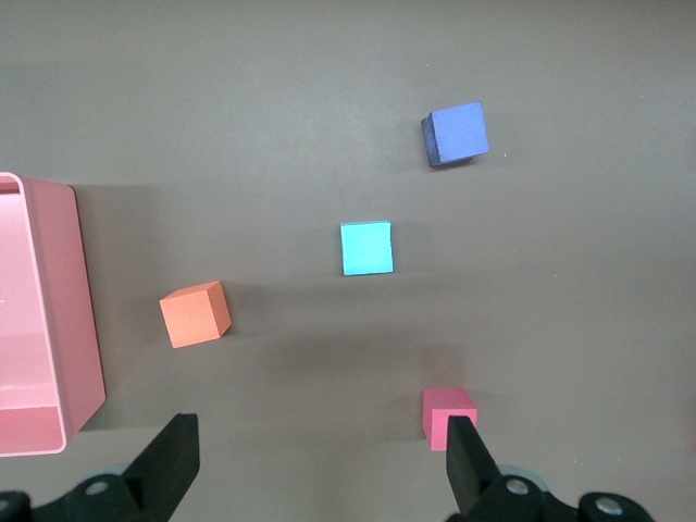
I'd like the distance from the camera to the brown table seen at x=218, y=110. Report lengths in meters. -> Roughly 0.526 meters.
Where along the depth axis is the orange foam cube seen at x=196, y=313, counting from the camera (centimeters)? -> It's about 50.5 centimeters away.
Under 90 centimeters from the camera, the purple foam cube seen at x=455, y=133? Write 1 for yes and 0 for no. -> 1
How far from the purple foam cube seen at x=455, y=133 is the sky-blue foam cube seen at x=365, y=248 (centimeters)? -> 16.8 centimeters or so.
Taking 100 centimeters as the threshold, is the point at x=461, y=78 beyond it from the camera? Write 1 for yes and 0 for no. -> 0
